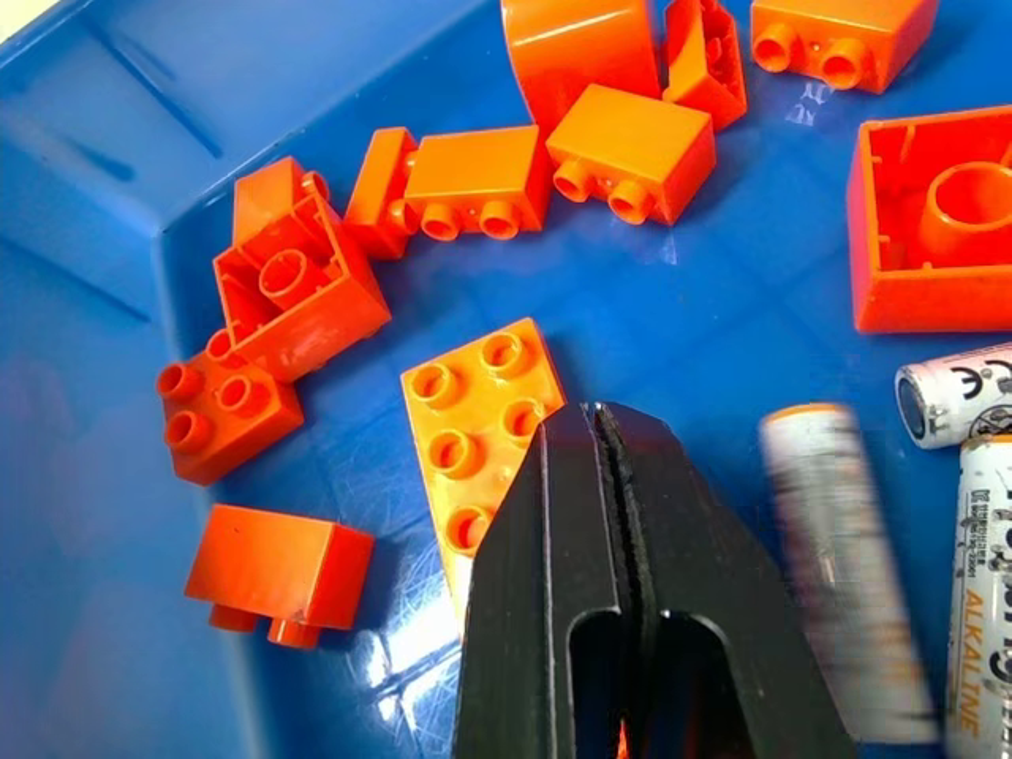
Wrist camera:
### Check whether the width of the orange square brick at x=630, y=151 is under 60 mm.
Yes.

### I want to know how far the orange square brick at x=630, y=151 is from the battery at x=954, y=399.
Approx. 75 mm.

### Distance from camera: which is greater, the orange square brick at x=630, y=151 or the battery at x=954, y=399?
The orange square brick.

